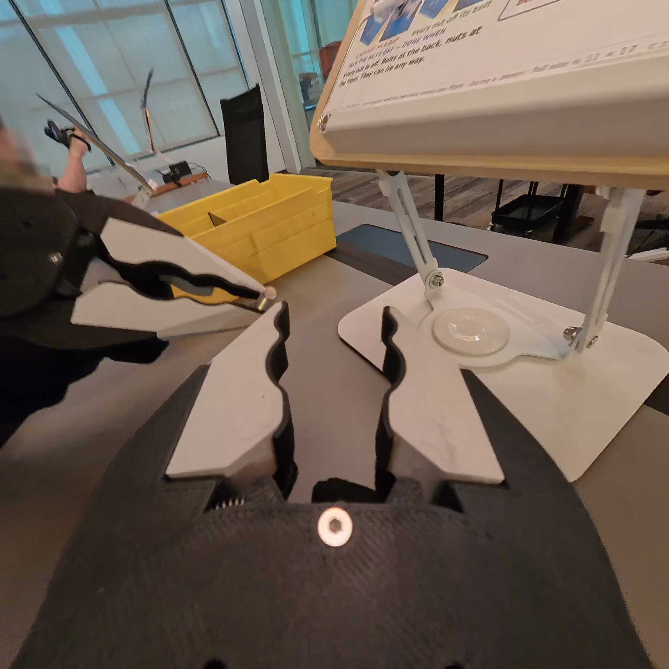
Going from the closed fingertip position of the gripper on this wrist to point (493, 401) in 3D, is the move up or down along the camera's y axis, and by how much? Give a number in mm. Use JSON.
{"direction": "down", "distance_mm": 34}

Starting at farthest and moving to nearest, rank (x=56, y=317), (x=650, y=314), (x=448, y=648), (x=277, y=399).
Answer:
1. (x=650, y=314)
2. (x=56, y=317)
3. (x=277, y=399)
4. (x=448, y=648)

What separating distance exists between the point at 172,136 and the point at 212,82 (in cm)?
95.1

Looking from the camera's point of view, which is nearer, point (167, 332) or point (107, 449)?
point (167, 332)

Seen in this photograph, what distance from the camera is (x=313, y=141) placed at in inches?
9.76

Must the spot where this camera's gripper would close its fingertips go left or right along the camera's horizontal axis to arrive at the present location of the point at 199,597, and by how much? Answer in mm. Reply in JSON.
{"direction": "left", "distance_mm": 21}

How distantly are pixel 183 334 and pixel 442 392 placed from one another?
0.148 metres

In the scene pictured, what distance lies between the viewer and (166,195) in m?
1.433

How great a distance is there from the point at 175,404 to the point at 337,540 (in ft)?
0.182

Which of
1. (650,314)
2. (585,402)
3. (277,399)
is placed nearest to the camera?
(277,399)

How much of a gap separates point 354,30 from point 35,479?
0.461m

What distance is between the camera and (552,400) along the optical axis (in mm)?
193

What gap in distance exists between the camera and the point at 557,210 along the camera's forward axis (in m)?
1.744

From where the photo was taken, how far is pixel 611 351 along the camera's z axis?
0.695ft

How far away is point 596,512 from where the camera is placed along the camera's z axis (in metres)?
0.147

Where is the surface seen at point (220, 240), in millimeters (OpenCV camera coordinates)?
(-143, -117, 351)

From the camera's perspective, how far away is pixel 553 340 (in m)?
0.226

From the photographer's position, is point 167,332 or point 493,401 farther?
point 167,332

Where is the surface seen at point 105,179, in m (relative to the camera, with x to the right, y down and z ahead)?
(-1.515, -1.023, 1.854)

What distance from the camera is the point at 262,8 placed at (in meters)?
3.721

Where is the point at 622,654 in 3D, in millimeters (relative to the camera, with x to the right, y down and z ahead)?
(41, 46, 40)

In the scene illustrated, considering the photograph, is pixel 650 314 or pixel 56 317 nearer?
pixel 56 317

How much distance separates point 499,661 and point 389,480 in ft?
0.496

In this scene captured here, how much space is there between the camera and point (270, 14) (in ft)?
12.271

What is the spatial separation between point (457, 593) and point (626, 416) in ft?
0.693

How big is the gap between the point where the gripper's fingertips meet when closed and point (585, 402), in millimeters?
180

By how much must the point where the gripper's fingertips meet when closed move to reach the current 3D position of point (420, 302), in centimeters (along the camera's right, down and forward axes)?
(9.3, -2.0, 15.4)
